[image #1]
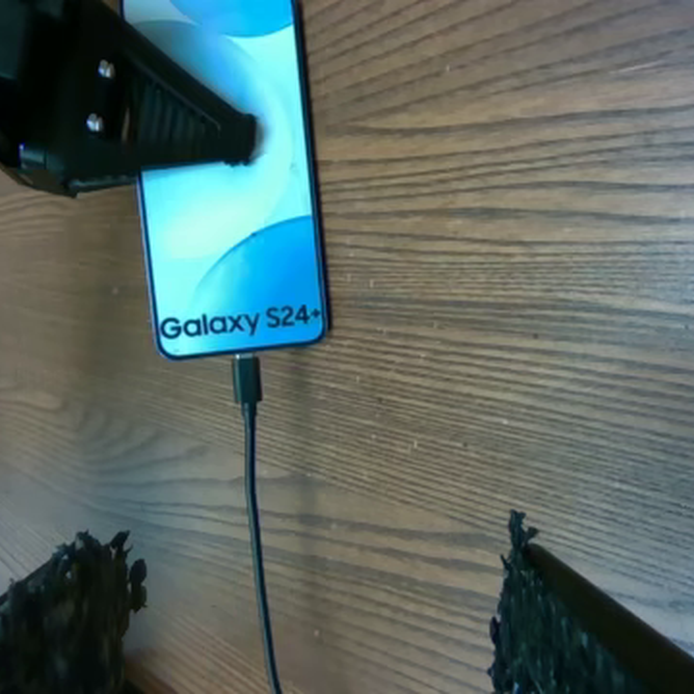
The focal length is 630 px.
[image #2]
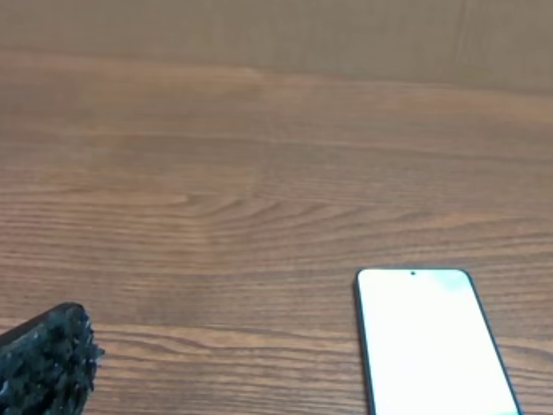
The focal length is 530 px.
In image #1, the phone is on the left.
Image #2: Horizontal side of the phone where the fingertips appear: left
